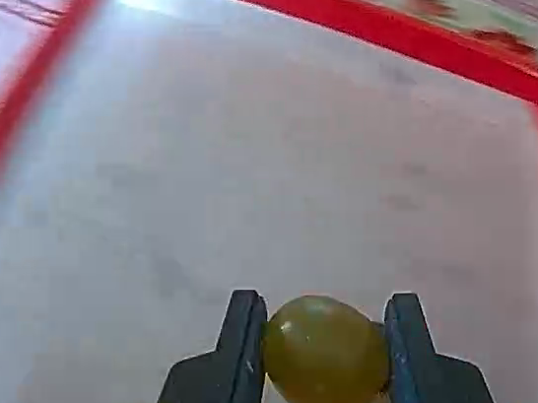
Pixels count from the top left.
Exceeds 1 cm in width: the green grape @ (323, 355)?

yes

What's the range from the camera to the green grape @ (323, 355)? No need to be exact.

11 cm from the camera.

